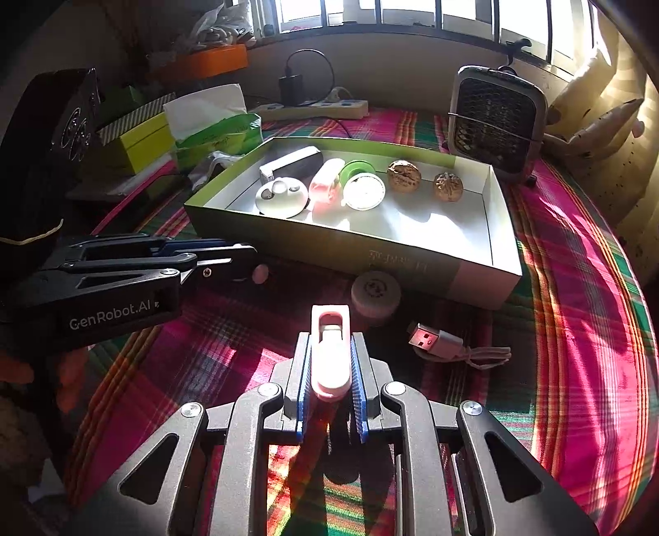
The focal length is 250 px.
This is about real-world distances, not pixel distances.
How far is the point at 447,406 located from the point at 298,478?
7.6 centimetres

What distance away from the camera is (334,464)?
9.3 centimetres

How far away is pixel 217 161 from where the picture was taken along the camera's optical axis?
25.2cm

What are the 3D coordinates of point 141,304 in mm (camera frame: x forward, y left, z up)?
(70, 64, -10)

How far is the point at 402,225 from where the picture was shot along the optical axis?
190mm

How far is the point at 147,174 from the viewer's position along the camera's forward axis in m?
0.37

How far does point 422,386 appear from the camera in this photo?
11.4 cm

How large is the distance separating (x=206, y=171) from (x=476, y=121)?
0.33 m

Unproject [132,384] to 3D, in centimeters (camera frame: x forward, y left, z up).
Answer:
(12.1, 13.0, -7.2)

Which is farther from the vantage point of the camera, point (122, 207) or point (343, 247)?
point (122, 207)

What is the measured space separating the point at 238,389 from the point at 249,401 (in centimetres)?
5.7

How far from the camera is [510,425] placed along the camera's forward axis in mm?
90

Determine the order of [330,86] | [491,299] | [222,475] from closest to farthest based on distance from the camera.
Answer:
[222,475] → [491,299] → [330,86]

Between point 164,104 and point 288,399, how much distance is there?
38.5 cm

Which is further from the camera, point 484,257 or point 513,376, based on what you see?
point 484,257

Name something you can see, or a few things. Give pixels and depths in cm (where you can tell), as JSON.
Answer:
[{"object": "pink clip", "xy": [329, 363], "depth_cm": 10.3}, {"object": "USB cable", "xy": [440, 343]}, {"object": "round white cap", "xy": [375, 290], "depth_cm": 13.3}]

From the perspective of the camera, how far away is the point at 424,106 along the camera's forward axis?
0.47 meters

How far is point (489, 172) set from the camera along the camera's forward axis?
18.8 centimetres
